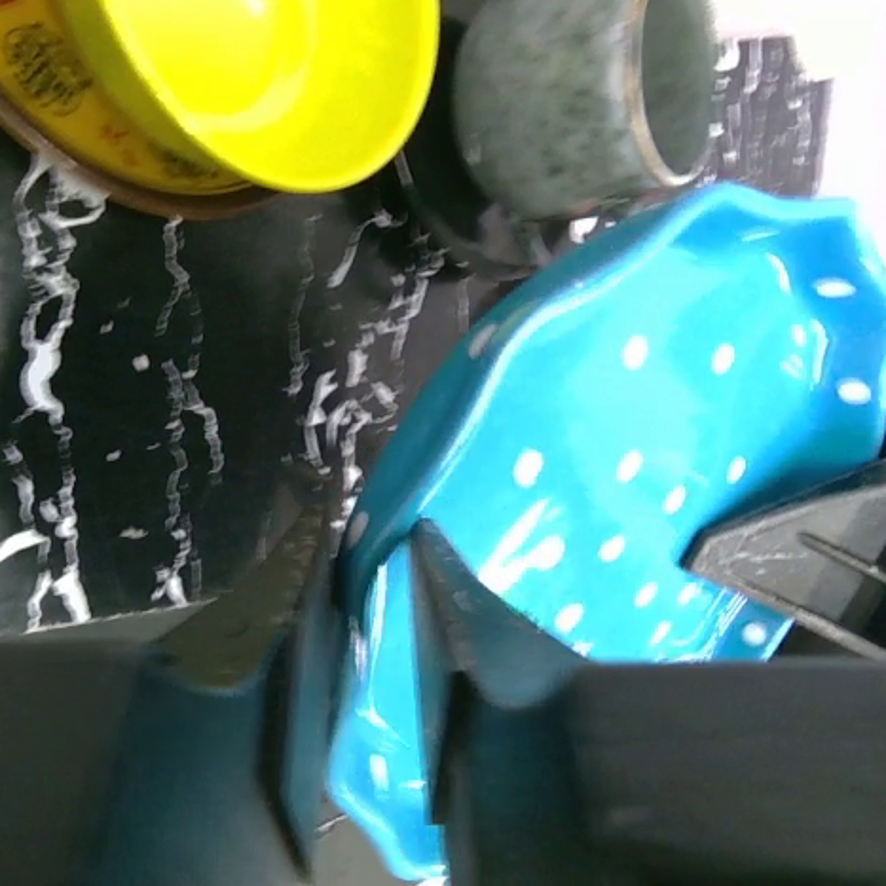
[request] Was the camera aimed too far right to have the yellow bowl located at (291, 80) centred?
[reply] yes
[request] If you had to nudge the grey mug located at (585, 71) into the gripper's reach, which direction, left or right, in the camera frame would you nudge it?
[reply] left
